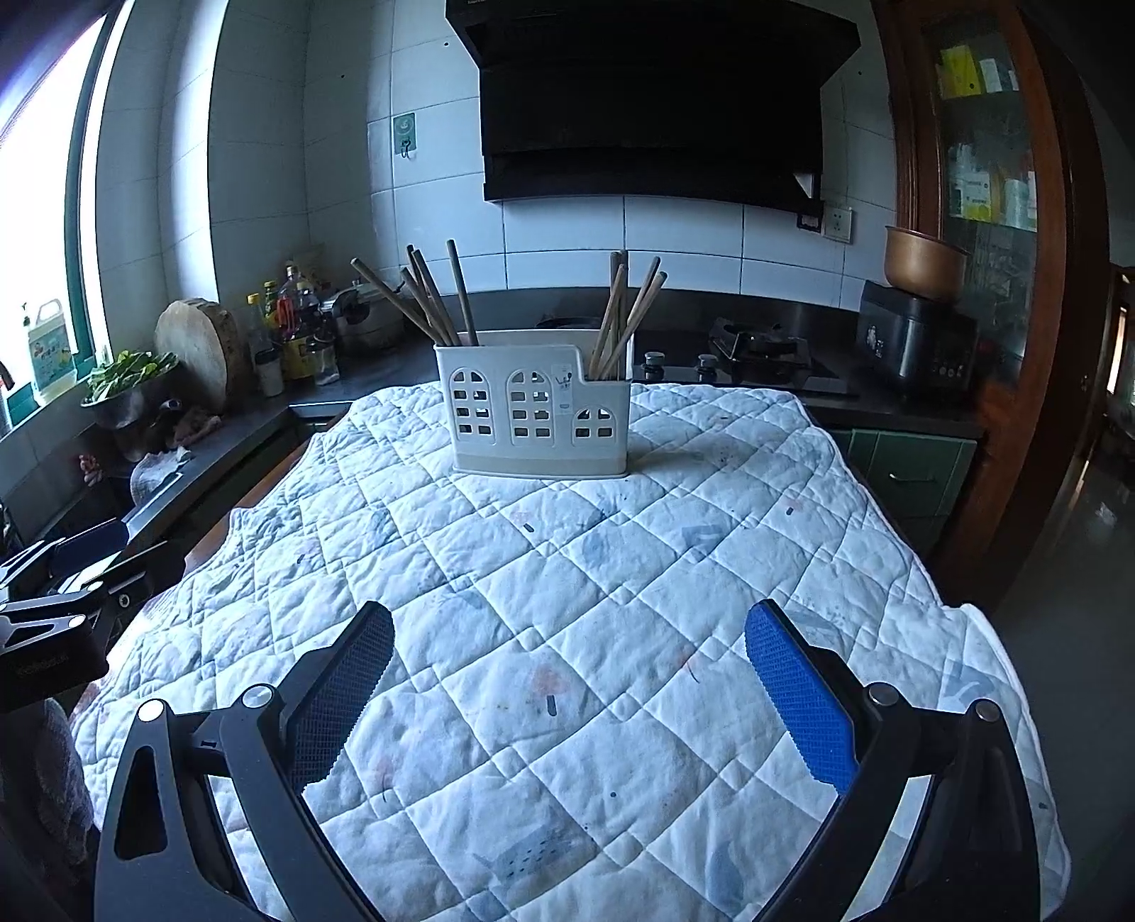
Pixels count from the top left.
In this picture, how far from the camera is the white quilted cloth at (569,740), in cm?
~21.9 cm
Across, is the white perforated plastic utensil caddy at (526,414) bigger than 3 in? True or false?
true
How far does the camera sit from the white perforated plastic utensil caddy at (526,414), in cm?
~43.0 cm
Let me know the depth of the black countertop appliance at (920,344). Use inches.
~25.9 in
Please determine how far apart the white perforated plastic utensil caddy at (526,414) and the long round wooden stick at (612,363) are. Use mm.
~101 mm
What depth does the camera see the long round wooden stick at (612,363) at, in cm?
~38.9 cm
